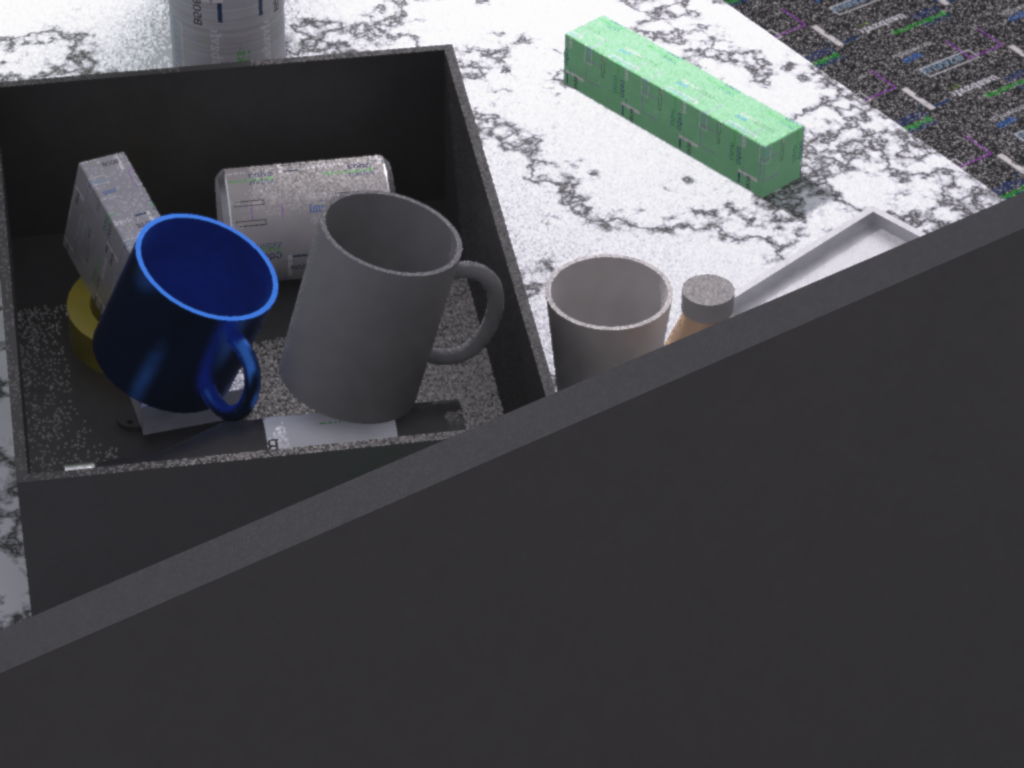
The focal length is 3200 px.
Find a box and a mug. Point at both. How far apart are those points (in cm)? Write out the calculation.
Box: at (684, 105), depth: about 216.2 cm
Mug: at (178, 337), depth: about 183.7 cm
Offset in the image plane: about 34.8 cm
Depth offset = 216.2 - 183.7 = 32.5 cm
Distance = sqrt(offset in the image plane^2 + depth offset^2) = sqrt(34.8^2 + 32.5^2) = 47.6 cm
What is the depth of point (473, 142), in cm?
197.7
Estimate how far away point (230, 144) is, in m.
2.08
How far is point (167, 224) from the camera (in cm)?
187.7
